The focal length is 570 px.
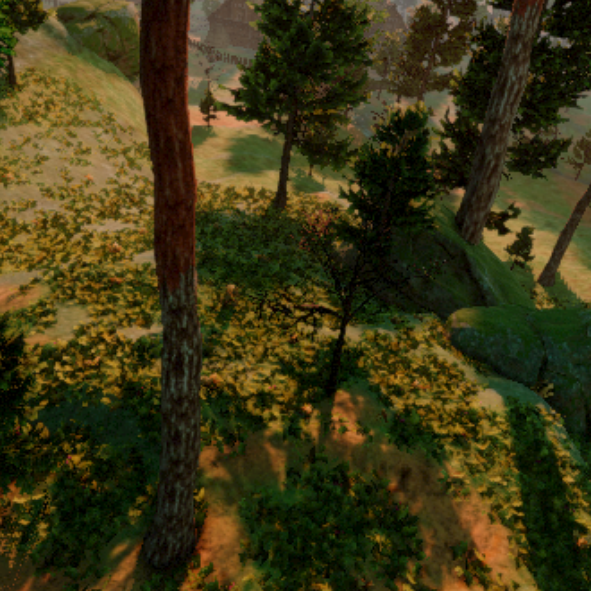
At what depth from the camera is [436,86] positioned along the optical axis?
5929 cm

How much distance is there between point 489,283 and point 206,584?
20.2 m

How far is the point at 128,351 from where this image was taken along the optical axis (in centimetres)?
1396

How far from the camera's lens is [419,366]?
16.9 metres

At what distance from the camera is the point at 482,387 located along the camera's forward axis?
54.4ft

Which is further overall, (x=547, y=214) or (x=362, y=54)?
(x=547, y=214)

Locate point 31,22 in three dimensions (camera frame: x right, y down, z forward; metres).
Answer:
(-14.75, -15.33, 30.83)

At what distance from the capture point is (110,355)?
13979 millimetres

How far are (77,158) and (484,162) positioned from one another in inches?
819

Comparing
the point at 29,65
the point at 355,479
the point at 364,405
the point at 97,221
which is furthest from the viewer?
the point at 29,65

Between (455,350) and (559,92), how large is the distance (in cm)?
1785

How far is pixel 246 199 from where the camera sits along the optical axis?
3597 cm

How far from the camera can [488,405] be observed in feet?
51.1

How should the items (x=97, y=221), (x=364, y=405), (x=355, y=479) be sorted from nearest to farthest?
(x=355, y=479)
(x=364, y=405)
(x=97, y=221)

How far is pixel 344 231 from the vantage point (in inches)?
1002

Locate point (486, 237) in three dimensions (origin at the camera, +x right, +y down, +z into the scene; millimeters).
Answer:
(15342, -4832, 45628)

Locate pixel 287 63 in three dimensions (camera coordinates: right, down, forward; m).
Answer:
(-0.41, -12.19, 28.91)

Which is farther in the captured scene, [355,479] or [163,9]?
[355,479]

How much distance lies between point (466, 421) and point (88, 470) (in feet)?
28.9

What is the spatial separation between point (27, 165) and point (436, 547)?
24.6 m

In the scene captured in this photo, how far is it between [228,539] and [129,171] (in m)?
26.4

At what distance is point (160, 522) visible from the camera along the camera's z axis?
9.78 metres
